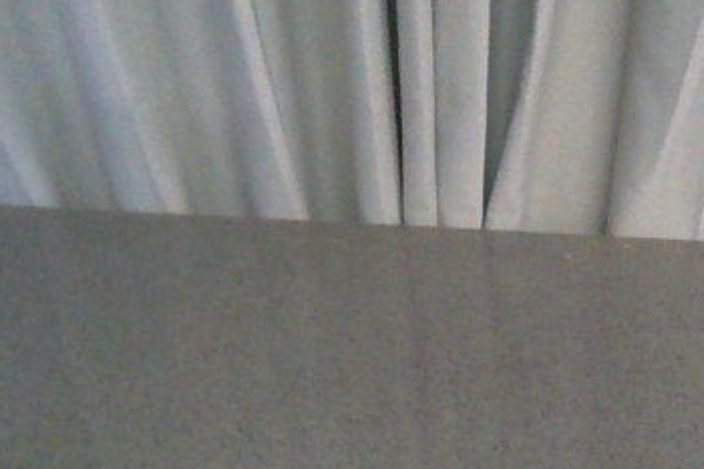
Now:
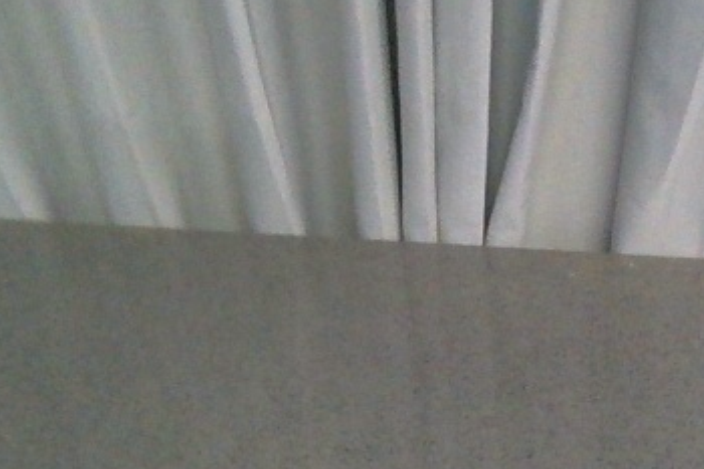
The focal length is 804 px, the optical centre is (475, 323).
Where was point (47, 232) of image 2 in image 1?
[56, 218]
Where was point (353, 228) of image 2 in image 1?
[355, 212]
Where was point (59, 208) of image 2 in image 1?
[67, 195]
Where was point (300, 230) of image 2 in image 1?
[303, 214]
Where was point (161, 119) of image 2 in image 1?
[167, 107]
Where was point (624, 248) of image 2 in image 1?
[620, 230]
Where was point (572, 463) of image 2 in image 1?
[568, 432]
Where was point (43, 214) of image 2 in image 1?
[52, 201]
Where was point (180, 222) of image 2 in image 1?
[185, 207]
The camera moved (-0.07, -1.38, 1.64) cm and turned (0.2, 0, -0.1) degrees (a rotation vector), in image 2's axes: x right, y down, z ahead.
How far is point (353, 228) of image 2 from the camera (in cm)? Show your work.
Same point in image 1: (355, 212)
Lens distortion: small
With the camera's turn undone = (355, 212) rotated by (-0.2, 0, 0.1) degrees = (355, 215)
Parallax in y = 215 - 228 = -13 px
Pixels from centre = 215 - 323 = -108 px
Depth = (focal length · move down - pixels from centre · move ahead) / parallax = (804 · (-1.38) - (-108) · 1.64) / (-13) = (-1109.52 - (-177.12)) / (-13) = -932.4 / (-13) = 71.7 cm
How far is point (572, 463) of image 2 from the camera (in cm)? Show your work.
Same point in image 1: (568, 432)
Lens distortion: small
With the camera's turn undone = (568, 432) rotated by (-0.2, 0, 0.1) degrees = (568, 435)
Parallax in y = 435 - 463 = -28 px
Pixels from centre = 435 - 323 = 112 px
Depth = (focal length · move down - pixels from centre · move ahead) / parallax = (804 · (-1.38) - 112 · 1.64) / (-28) = (-1109.52 - 183.68) / (-28) = -1293.2 / (-28) = 46.2 cm
